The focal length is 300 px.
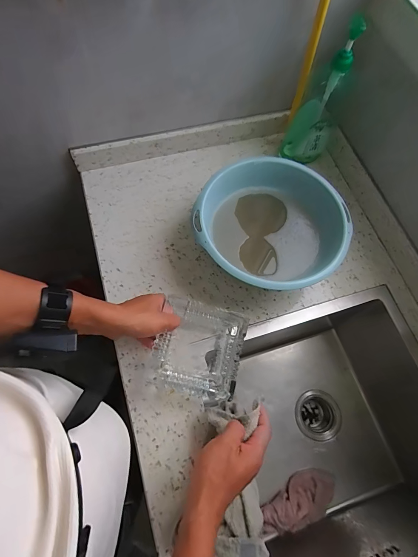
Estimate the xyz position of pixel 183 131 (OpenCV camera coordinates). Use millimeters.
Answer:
(-57, -336, 682)

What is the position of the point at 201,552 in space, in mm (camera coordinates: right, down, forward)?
(-7, 278, 302)

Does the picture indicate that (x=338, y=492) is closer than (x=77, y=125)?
No

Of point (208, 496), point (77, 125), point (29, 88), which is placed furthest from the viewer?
point (77, 125)

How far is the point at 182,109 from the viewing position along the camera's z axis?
0.640m

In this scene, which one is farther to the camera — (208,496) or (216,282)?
(216,282)

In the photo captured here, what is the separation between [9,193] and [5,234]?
0.103 meters

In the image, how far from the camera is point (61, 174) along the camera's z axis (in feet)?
2.134

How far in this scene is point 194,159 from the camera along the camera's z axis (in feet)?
2.298

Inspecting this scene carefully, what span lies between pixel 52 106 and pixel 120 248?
27.8 cm

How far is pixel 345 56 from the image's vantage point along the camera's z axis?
1.719ft

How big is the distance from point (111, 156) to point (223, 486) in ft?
2.116

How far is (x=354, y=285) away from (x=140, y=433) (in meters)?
0.490

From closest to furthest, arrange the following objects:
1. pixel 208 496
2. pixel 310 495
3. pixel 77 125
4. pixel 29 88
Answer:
pixel 208 496 → pixel 29 88 → pixel 77 125 → pixel 310 495

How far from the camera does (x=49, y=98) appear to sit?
1.735 feet

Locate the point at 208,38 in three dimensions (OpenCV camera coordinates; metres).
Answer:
(0.000, -0.423, 0.527)

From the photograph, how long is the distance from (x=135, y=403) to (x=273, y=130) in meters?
0.692

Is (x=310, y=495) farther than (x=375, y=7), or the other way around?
(x=310, y=495)

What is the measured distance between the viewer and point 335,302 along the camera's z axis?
598mm

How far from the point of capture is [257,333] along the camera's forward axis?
566 mm

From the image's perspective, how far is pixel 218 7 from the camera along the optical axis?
0.486m

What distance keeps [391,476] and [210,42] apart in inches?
39.28

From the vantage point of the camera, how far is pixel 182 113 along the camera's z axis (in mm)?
646
